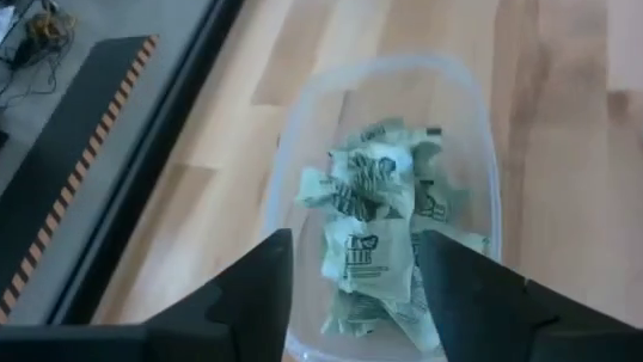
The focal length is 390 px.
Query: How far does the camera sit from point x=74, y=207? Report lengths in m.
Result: 1.614 m
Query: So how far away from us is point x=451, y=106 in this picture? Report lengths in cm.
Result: 22.3 cm
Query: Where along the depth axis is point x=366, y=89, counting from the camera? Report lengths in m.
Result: 0.252 m
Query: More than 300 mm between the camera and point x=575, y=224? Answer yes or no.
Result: no
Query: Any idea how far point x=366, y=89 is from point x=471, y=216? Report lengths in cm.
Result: 10.8 cm
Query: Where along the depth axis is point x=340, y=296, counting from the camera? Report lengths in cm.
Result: 16.6 cm
